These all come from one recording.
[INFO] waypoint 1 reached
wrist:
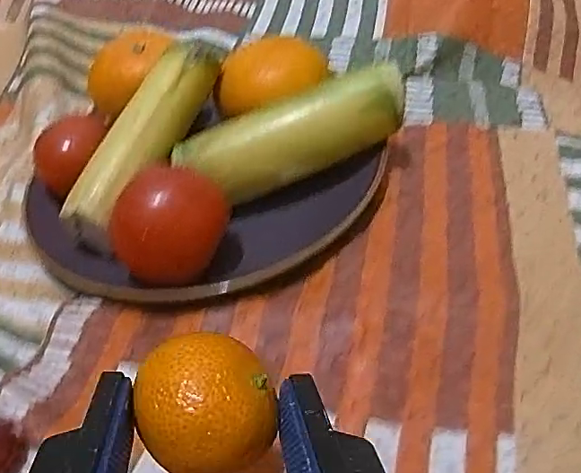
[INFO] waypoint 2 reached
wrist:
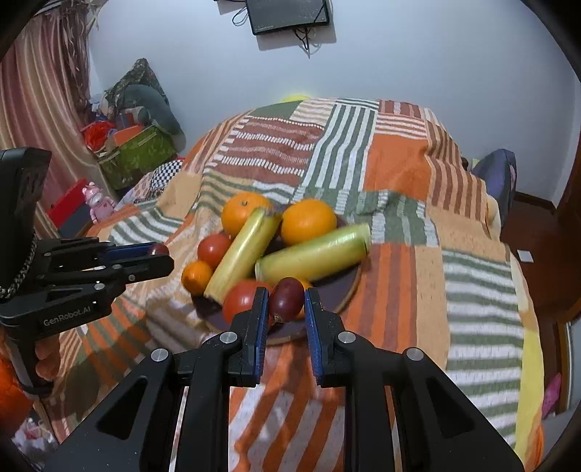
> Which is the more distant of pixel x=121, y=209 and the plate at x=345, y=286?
Pixel x=121, y=209 is further.
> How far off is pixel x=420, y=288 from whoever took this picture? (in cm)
That's 18.9 cm.
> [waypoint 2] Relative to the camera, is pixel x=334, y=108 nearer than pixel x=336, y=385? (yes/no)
No.
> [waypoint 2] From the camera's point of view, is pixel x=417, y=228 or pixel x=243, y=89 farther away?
It would be pixel x=243, y=89.
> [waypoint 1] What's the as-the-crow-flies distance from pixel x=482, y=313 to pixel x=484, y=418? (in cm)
It's about 4.2 cm.
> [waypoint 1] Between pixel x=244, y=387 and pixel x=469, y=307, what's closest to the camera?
Pixel x=244, y=387 is closest.
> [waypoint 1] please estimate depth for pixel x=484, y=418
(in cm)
About 18.4 cm.
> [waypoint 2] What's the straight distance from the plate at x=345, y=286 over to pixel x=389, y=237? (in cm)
They're about 9.5 cm apart.
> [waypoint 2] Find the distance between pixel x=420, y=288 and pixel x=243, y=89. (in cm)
Close to 134.1 cm.
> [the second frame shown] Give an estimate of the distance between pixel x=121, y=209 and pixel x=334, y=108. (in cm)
Around 55.0 cm.
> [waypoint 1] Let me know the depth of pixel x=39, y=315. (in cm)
I'd estimate 22.5 cm.
